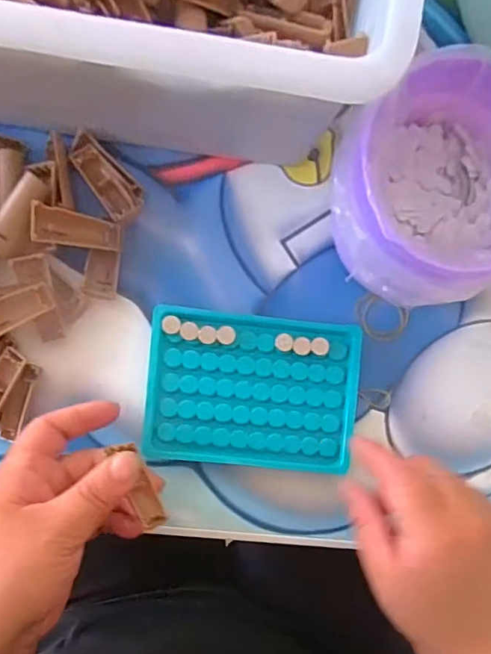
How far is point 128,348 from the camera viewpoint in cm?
34.3

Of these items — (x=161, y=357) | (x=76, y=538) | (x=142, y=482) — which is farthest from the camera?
(x=161, y=357)

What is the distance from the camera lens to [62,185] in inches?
13.64

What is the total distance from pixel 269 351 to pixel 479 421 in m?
0.152

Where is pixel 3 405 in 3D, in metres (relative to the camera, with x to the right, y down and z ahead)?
(-0.147, 0.051, 0.316)

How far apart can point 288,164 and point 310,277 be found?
7.2cm

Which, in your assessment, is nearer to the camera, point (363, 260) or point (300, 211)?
point (363, 260)

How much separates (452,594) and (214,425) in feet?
0.554

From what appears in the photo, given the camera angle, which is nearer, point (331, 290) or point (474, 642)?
point (474, 642)

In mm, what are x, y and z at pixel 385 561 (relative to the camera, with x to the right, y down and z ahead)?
(78, 129, 264)

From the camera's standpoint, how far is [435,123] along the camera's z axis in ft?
1.131

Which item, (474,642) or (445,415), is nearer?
(474,642)

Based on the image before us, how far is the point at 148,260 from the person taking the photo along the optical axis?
350 mm

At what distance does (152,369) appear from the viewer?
329 millimetres

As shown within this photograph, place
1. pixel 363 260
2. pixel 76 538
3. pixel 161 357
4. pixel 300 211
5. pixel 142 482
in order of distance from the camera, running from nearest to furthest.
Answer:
pixel 76 538 → pixel 142 482 → pixel 363 260 → pixel 161 357 → pixel 300 211

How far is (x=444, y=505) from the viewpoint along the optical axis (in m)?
0.254

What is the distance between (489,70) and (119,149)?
0.214 meters

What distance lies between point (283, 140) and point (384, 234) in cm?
12.1

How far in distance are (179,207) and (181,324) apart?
0.078 metres

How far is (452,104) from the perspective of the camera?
329mm

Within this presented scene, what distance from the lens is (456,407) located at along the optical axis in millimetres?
351

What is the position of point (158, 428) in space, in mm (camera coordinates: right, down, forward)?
(-55, 66, 320)

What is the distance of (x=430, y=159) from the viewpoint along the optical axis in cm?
34.3
